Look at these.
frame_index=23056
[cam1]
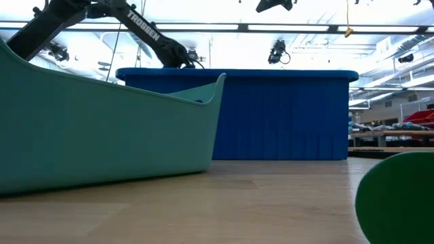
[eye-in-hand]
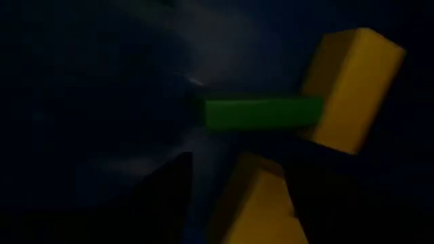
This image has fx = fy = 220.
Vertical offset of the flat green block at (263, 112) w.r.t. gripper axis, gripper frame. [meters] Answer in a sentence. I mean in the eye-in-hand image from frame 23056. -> Offset is 0.027 metres up.
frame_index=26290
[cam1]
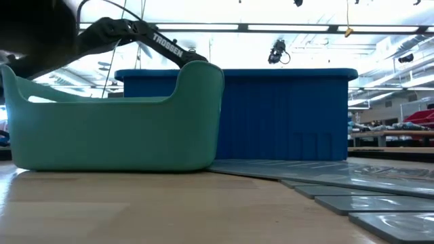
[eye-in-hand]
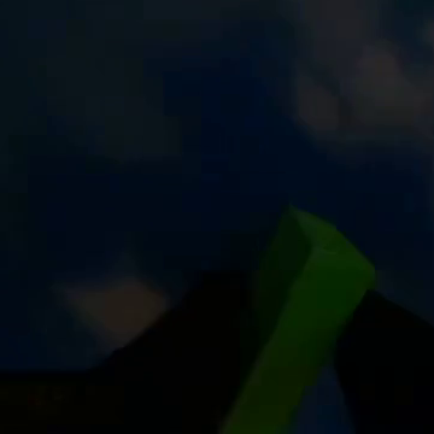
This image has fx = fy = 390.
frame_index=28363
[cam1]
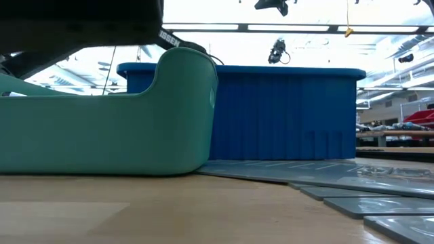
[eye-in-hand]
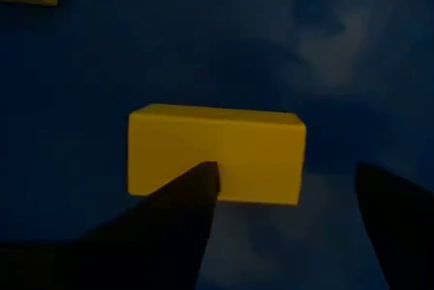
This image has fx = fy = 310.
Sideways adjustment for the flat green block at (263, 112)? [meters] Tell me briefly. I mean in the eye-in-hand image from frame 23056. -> Close to 0.009 metres to the right.
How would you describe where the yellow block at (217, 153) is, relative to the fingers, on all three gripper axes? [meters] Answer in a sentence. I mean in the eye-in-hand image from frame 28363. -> Head 0.024 metres to the left, 0.007 metres up and 0.003 metres forward.
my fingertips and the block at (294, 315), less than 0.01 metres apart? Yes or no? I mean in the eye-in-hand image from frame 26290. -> No.
